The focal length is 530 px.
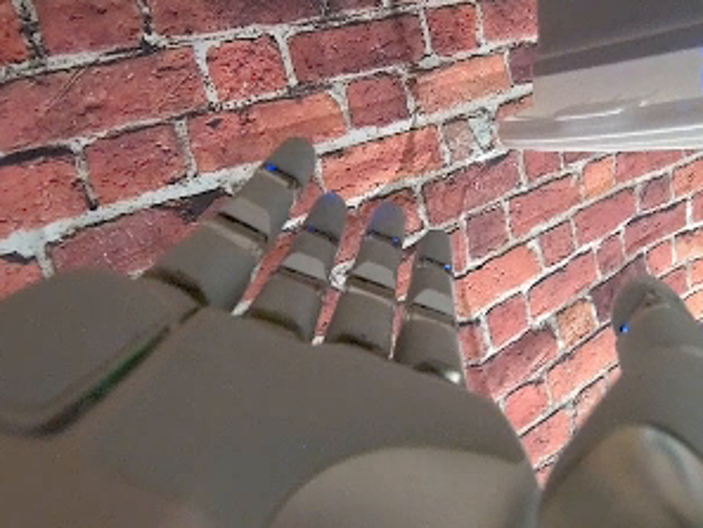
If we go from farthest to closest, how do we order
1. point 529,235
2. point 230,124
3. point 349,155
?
point 529,235 → point 349,155 → point 230,124

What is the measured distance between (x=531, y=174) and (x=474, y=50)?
0.208m

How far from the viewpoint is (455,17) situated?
2.270 ft

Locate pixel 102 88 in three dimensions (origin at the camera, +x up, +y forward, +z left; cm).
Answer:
(16.0, 54.3, 23.7)

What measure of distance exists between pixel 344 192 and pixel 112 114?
0.852ft

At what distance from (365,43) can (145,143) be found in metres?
0.277

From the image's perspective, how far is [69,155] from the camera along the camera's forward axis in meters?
0.546

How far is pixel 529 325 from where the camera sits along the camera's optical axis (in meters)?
0.828

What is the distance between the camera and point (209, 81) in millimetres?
584

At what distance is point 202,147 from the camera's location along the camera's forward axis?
59.6 cm

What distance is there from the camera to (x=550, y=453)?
0.865 metres

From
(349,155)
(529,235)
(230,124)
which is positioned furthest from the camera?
(529,235)

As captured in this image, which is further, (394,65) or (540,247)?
(540,247)

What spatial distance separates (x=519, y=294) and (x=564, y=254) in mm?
121

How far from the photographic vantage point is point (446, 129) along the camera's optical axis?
0.712 metres

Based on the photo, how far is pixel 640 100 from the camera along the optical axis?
225 millimetres

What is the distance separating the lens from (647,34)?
8.76 inches

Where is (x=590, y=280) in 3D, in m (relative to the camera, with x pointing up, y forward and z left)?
(-0.027, 0.891, -0.428)

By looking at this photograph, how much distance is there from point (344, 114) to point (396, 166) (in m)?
0.094

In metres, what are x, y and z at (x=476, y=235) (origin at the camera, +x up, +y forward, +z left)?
(0.040, 0.760, -0.188)

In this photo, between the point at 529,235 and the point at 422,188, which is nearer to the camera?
the point at 422,188

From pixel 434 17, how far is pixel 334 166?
234 mm

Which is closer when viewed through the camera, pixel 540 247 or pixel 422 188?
pixel 422 188
